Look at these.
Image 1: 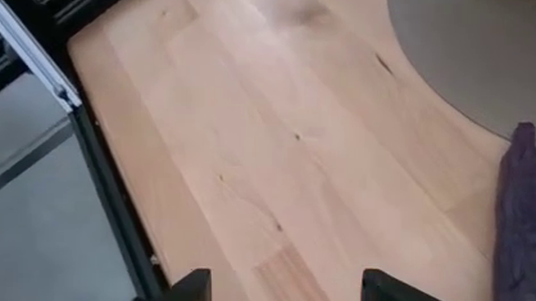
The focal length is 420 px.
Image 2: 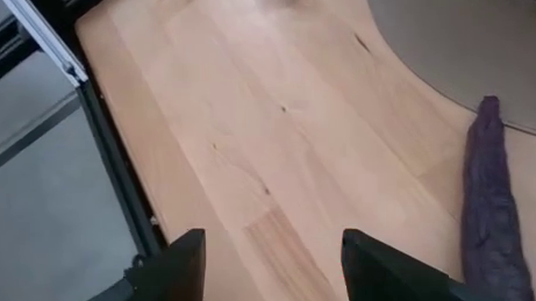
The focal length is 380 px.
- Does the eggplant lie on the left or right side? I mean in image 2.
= right
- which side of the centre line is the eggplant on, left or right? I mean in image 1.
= right
